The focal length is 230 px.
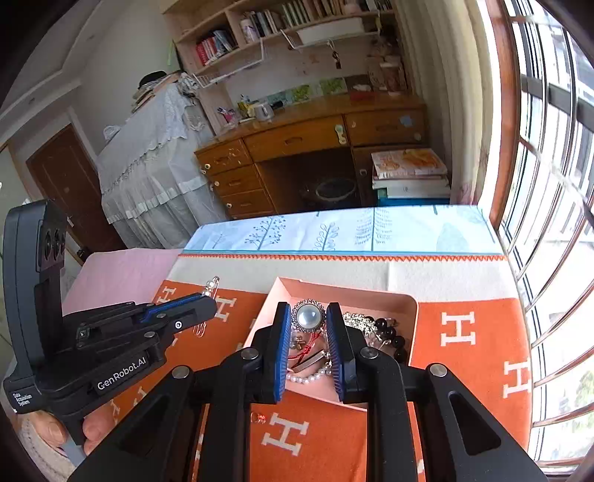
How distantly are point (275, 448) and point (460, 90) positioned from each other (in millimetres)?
703

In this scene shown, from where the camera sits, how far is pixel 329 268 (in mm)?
343

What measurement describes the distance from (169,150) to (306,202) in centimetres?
91.6

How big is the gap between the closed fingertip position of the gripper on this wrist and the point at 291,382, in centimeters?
16.0

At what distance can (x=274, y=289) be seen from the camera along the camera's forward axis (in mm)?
288

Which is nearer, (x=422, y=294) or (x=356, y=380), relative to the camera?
(x=356, y=380)

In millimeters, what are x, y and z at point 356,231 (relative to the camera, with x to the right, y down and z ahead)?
(86, -39, 381)

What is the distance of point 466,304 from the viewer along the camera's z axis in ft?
0.76

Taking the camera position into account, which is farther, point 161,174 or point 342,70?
point 161,174

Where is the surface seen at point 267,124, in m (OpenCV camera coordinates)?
(-0.189, -0.629, 0.954)

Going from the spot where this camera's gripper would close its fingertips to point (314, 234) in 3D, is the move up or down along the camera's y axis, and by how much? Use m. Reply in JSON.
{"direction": "up", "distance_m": 0.072}

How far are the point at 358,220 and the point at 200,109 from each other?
4.504 ft

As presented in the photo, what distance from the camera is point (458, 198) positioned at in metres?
0.51

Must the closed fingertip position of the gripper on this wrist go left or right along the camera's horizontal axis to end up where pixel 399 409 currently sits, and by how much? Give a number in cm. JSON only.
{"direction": "right", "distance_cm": 2.6}

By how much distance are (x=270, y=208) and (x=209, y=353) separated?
1.08m

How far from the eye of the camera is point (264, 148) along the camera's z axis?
1.00 metres

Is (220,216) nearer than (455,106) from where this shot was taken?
No

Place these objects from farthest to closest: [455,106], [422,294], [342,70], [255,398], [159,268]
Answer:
[342,70]
[159,268]
[455,106]
[422,294]
[255,398]

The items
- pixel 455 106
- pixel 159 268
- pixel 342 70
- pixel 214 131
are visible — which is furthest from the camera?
pixel 214 131

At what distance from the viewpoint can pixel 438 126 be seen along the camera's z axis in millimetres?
676

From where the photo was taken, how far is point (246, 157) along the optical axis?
41.75 inches

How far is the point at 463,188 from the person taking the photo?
1.519 feet

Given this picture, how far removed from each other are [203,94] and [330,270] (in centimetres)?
141.9

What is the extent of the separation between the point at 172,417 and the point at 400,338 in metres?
0.23

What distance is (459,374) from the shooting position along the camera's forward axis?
7.18 inches

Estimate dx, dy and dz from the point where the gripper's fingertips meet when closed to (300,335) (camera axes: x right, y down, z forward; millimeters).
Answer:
(-8, 62, 137)

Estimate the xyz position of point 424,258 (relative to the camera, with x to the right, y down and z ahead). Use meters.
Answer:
(0.170, 0.005, 0.299)
